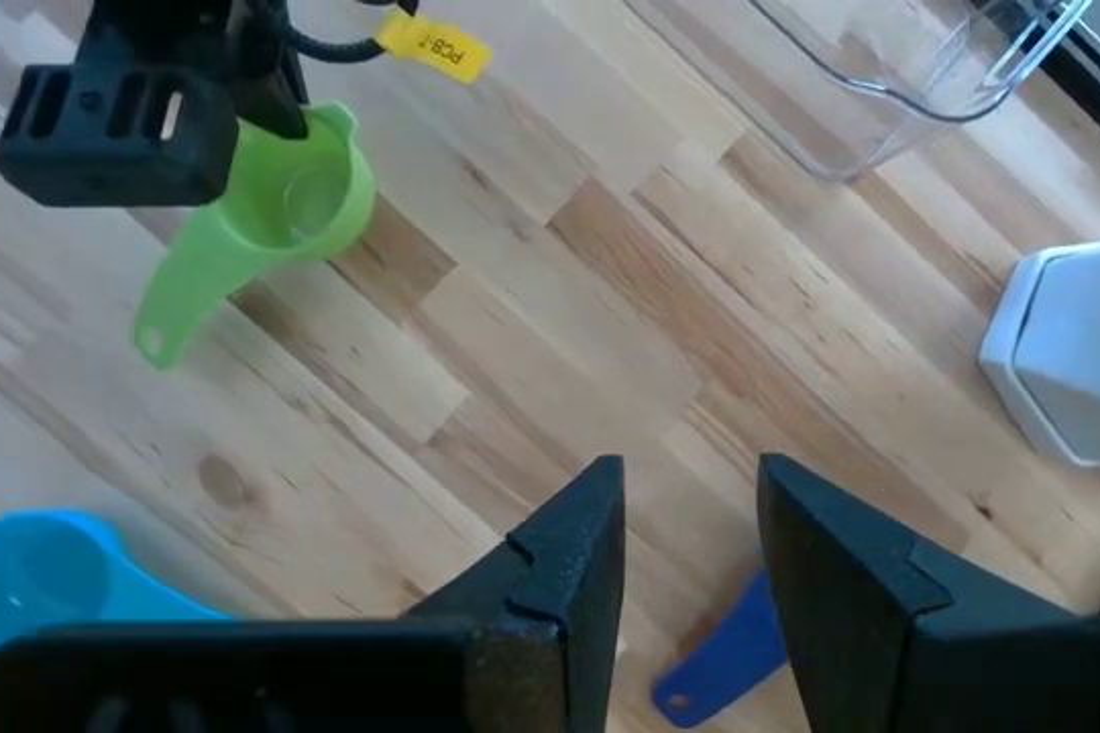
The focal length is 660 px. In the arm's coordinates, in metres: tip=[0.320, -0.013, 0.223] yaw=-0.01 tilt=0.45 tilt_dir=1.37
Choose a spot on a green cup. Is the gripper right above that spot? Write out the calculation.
Green cup: pixel (290, 212)
Where the gripper would land: (616, 441)
Error right in the image ~ -0.161 m
Error up in the image ~ 0.112 m
Image right, in the arm's axes = (cos(yaw), sin(yaw)) = (cos(-0.01), sin(-0.01)) = (1.000, -0.010)
Image up, in the arm's axes = (-sin(yaw), cos(yaw)) = (0.010, 1.000)
Move = error right * image right + error up * image up = -0.161 * (1.000, -0.010) + 0.112 * (0.010, 1.000) = (-0.160, 0.114) m
Target = tip + move = (0.320, -0.013) + (-0.160, 0.114) = (0.160, 0.101) m
Distance to move = sqrt((-0.160)**2 + 0.114**2) = 0.196 m
Lined up (within 0.02 m)? 0.196 >= 0.02, so no
